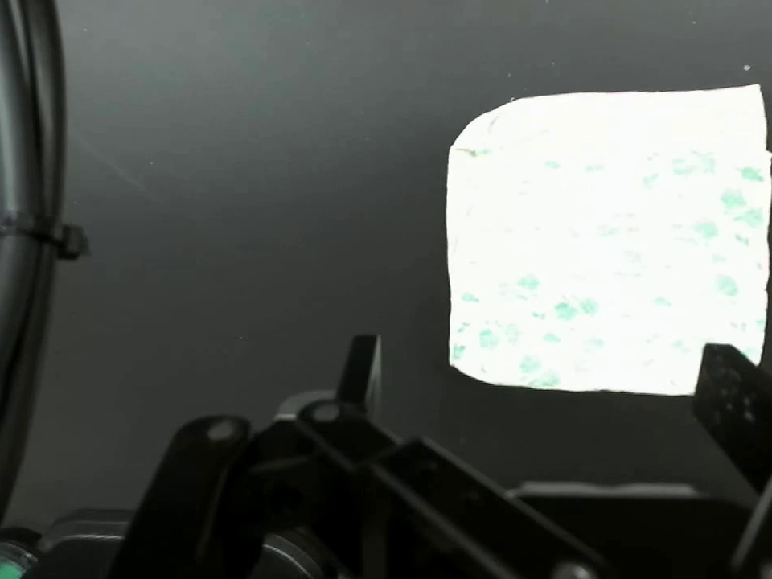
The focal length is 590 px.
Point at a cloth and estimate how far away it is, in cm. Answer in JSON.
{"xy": [609, 241], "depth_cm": 34.9}
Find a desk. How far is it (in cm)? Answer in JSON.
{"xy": [276, 265], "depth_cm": 39.5}
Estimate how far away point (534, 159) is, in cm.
34.3
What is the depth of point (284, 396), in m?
0.424
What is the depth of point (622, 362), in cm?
36.8
